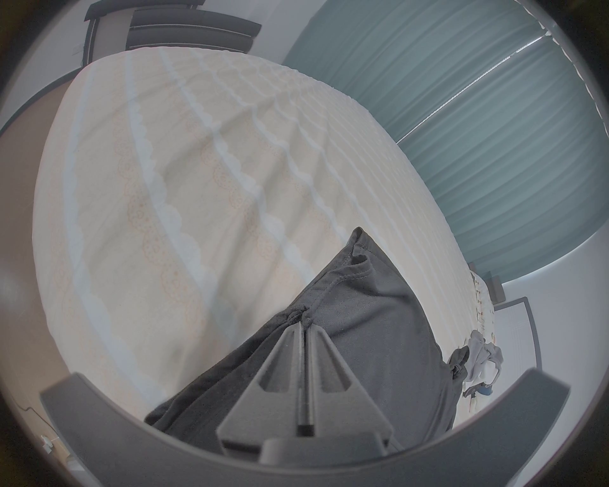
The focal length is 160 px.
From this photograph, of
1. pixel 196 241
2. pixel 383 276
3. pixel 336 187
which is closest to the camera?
pixel 196 241

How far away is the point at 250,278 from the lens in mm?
118

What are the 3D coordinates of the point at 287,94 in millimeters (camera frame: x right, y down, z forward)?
(-36, -341, 293)

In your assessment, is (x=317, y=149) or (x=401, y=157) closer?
(x=317, y=149)

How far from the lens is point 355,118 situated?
0.541 m

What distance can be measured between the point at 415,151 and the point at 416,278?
55.91 inches

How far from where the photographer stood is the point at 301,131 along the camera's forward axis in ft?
0.797

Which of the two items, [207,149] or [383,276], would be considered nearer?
[207,149]

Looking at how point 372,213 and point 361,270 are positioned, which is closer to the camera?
point 361,270

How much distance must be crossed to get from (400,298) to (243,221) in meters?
0.215

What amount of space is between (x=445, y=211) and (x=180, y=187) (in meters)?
1.763

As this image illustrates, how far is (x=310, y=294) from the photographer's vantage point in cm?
13.4

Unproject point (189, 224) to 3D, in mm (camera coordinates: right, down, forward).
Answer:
(-85, -15, 108)

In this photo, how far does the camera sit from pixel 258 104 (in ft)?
0.692

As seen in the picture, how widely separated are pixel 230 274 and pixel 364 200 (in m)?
0.239

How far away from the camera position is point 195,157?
12.6 centimetres

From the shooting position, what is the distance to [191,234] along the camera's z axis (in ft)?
0.348

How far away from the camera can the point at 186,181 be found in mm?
116

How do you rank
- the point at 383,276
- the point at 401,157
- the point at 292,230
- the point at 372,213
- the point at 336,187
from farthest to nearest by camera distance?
1. the point at 401,157
2. the point at 372,213
3. the point at 336,187
4. the point at 383,276
5. the point at 292,230

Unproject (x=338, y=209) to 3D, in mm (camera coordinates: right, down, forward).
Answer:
(46, -44, 212)

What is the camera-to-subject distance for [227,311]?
10.1 centimetres

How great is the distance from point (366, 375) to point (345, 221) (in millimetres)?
178

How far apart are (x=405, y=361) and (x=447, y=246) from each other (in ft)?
2.312
